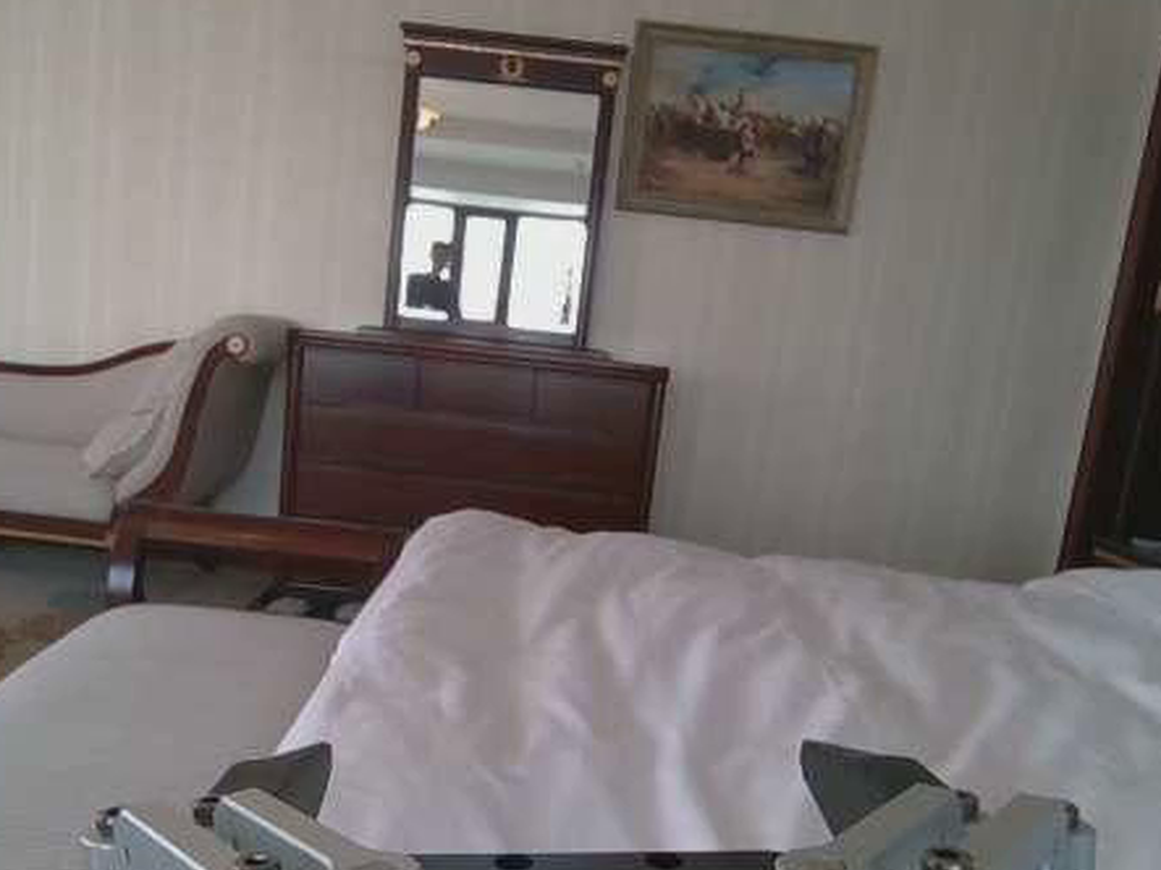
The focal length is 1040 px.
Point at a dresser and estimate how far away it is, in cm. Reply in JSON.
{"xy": [412, 428], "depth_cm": 318.6}
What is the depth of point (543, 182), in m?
3.489
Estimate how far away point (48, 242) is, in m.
3.564
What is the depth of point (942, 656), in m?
1.173
